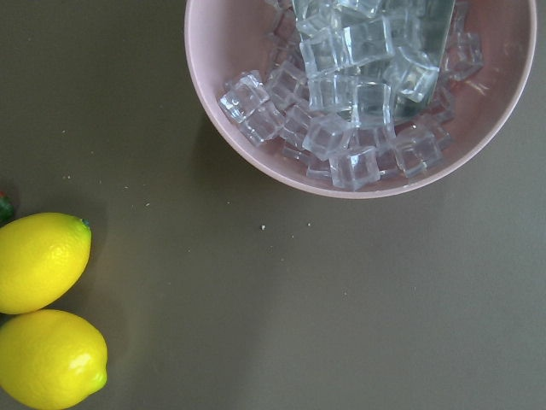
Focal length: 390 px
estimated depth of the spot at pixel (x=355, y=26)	0.23 m
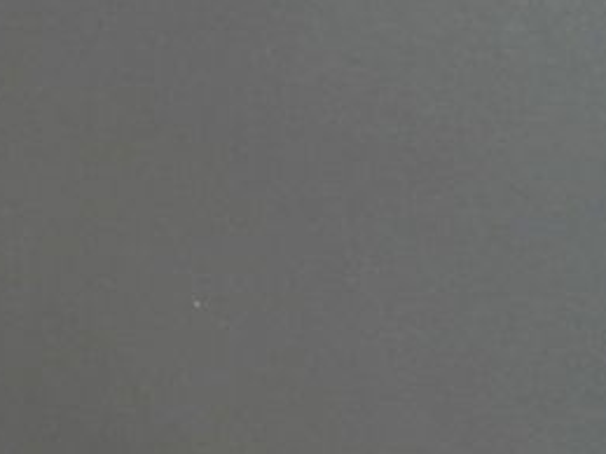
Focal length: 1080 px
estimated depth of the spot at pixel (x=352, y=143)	0.23 m
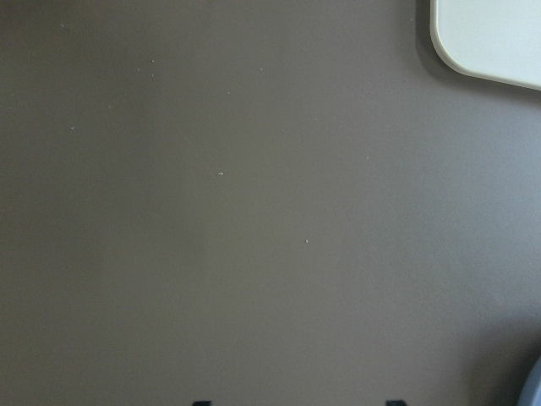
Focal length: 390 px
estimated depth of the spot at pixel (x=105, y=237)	0.24 m
